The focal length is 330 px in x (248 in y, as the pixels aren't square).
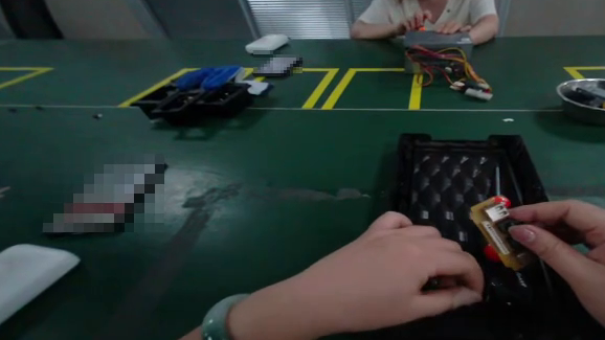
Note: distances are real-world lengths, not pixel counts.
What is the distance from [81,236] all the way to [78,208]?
60 mm

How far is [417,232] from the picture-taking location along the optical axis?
0.240m

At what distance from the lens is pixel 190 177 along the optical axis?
54.3 centimetres

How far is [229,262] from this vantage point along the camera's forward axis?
1.226ft

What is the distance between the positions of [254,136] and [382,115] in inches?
9.27

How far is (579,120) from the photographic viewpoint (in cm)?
46.8

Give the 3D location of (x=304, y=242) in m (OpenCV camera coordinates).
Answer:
(0.004, 0.108, 0.369)

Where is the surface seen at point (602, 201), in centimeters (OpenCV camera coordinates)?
(35.8, 4.9, 30.9)

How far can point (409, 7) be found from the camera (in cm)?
112.9

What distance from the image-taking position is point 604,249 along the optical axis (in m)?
0.154

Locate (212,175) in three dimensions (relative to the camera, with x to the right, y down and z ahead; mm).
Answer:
(-124, 13, 538)

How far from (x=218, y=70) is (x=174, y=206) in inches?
17.39

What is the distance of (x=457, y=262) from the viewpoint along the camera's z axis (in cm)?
20.5

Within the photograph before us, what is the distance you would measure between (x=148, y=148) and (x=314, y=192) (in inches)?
12.63

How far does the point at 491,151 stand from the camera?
0.425 m

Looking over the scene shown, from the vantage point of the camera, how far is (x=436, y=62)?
683 millimetres

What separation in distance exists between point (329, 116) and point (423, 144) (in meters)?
0.238
